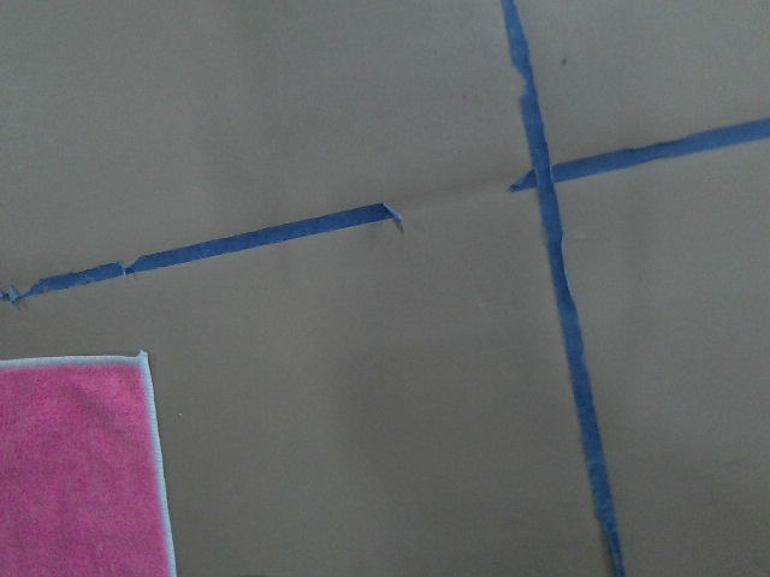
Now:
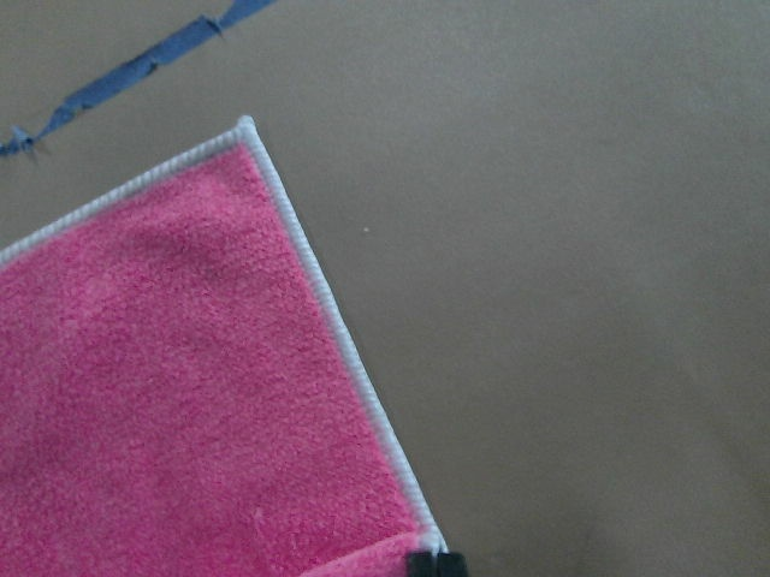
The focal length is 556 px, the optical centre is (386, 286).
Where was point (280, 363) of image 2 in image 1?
[128, 483]
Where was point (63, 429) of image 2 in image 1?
[18, 465]
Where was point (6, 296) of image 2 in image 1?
[1, 385]
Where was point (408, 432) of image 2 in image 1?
[179, 540]
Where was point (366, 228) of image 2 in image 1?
[185, 432]
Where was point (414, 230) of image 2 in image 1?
[208, 443]
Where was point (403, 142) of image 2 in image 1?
[216, 394]
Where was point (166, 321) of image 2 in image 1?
[77, 434]
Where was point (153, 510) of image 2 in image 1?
[54, 522]
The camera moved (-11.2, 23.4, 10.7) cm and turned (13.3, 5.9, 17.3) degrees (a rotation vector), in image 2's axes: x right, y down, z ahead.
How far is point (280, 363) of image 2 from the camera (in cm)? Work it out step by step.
In image 1: (128, 483)
Lens distortion: small
Corrected for the turn = (128, 483) rotated by (-13.3, -5.9, -17.3) degrees = (120, 755)
Shift in y = 755 - 363 = 392 px
Pixels from centre = 755 - 286 = 469 px
Depth = (focal length * move down - pixels from centre * move ahead) / shift = (556 * 23.4 - 469 * 10.7) / 392 = (13010.4 - 5018.3) / 392 = 7992.1 / 392 = 20.4 cm
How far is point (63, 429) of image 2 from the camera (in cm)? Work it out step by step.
In image 1: (18, 465)
Lens distortion: small
Corrected for the turn = (18, 465) rotated by (-13.3, -5.9, -17.3) degrees = (-22, 785)
Shift in y = 785 - 429 = 356 px
Pixels from centre = 785 - 286 = 499 px
Depth = (focal length * move down - pixels from centre * move ahead) / shift = (556 * 23.4 - 499 * 10.7) / 356 = (13010.4 - 5339.3) / 356 = 7671.1 / 356 = 21.5 cm
